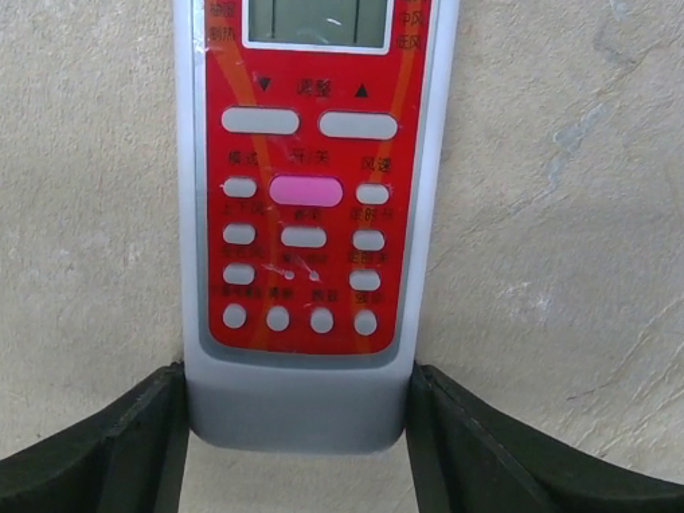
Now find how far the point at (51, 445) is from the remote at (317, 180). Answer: 0.065 m.
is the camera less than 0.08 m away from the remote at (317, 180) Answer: No.
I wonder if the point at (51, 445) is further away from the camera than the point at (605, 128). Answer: No.
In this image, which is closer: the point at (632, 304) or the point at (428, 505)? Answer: The point at (428, 505).
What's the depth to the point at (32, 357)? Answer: 0.147 m.
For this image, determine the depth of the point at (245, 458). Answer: 0.161 m.
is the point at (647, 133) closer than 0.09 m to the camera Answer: No.
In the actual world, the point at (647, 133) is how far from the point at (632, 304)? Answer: 0.043 m.
